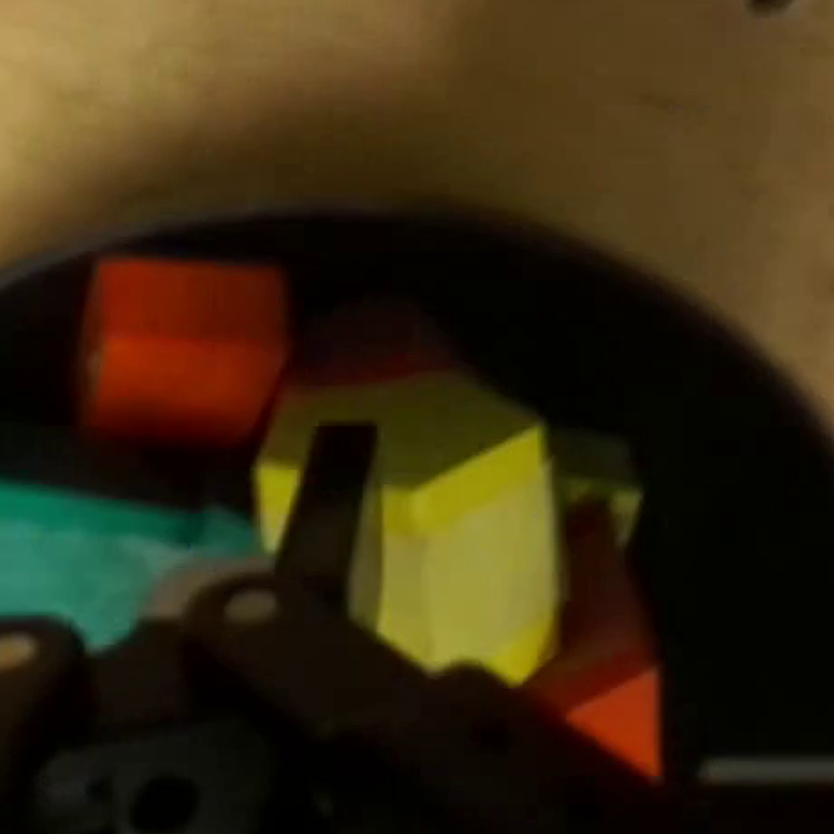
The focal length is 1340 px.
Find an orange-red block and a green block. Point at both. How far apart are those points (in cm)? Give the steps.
Orange-red block: pixel (188, 319), depth ≈ 20.3 cm
Green block: pixel (10, 519), depth ≈ 18.3 cm
Difference in the image plane ≈ 3.4 cm
Depth difference = 20.3 - 18.3 = 2.0 cm
Straight-line distance = sqrt(difference in the image plane^2 + depth difference^2) = sqrt(3.4^2 + 2.0^2) = 3.9 cm
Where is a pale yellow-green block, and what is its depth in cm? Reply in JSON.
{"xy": [472, 578], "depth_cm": 18.7}
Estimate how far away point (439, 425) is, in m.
0.193
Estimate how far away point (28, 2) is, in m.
0.212
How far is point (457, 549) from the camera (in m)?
0.185
